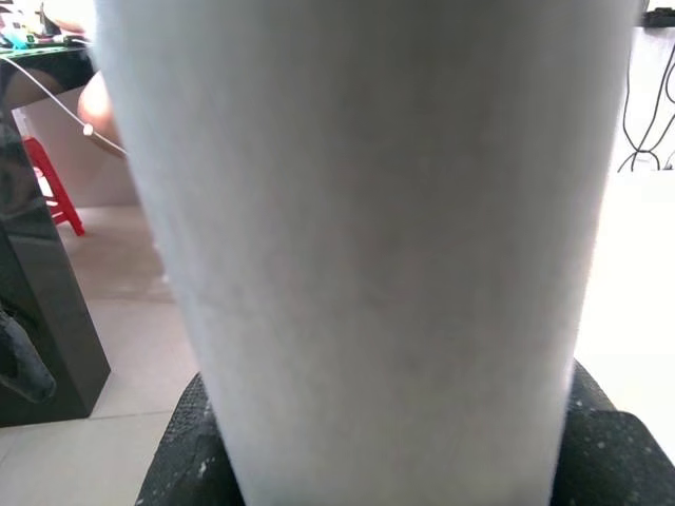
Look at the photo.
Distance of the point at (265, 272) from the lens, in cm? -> 5.0 centimetres
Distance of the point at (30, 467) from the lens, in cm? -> 85.2 centimetres
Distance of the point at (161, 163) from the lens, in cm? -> 5.0 centimetres
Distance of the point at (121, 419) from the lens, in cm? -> 94.2 centimetres
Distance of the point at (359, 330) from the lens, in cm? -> 4.9 centimetres
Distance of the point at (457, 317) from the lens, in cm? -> 4.8 centimetres
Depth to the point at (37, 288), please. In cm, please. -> 79.8 centimetres
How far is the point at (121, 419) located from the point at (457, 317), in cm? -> 108.6 centimetres
